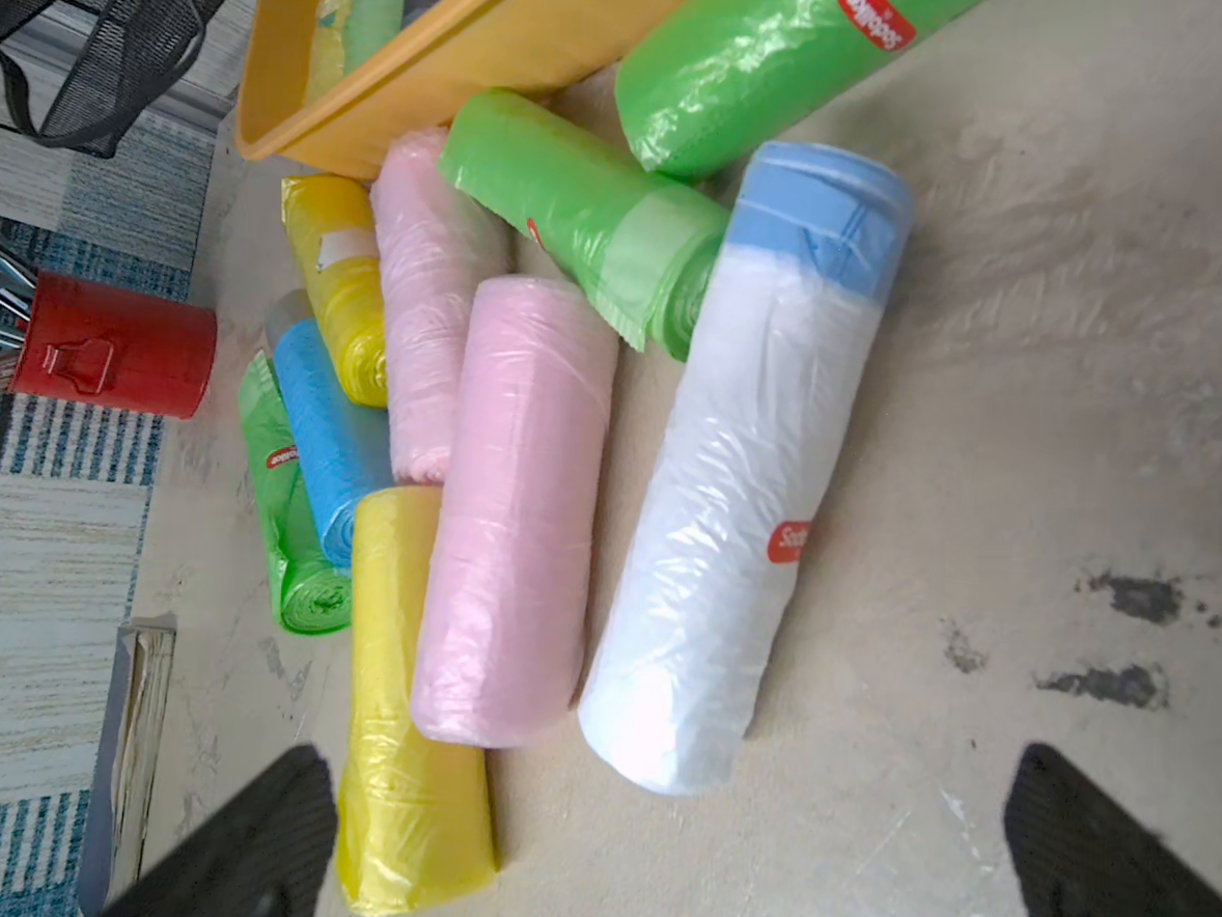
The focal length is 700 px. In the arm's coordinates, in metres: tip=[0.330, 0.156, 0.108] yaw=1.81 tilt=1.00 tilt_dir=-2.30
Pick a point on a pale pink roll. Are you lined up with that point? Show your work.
Pale pink roll: pixel (509, 558)
Spot straight below the gripper: (937, 731)
Offset right in the picture ≈ -0.113 m
Offset up in the picture ≈ 0.040 m
Picture right, in the arm's axes = (cos(yaw), sin(yaw)) = (cos(1.81), sin(1.81)) = (-0.237, 0.972)
Picture up, in the arm's axes = (-sin(yaw), cos(yaw)) = (-0.972, -0.237)
Move = offset right × picture right + offset up × picture up = -0.113 × (-0.237, 0.972) + 0.040 × (-0.972, -0.237) = (-0.012, -0.119) m
Goal = tip + move = (0.330, 0.156) + (-0.012, -0.119) = (0.318, 0.037) m
Length of the move = √((-0.012)² + (-0.119)²) = 0.120 m
Lined up (within 0.02 m)? 0.120 ≥ 0.02, so no
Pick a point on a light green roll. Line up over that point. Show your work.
Light green roll: pixel (309, 588)
Spot straight below the gripper: (937, 731)
Offset right in the picture ≈ -0.263 m
Offset up in the picture ≈ 0.035 m
Picture right, in the arm's axes = (cos(yaw), sin(yaw)) = (cos(1.81), sin(1.81)) = (-0.237, 0.972)
Picture up, in the arm's axes = (-sin(yaw), cos(yaw)) = (-0.972, -0.237)
Move = offset right × picture right + offset up × picture up = -0.263 × (-0.237, 0.972) + 0.035 × (-0.972, -0.237) = (0.028, -0.264) m
Goal = tip + move = (0.330, 0.156) + (0.028, -0.264) = (0.358, -0.108) m
Length of the move = √(0.028² + (-0.264)²) = 0.265 m
Lined up before the move (within 0.02 m)? 0.265 ≥ 0.02, so no
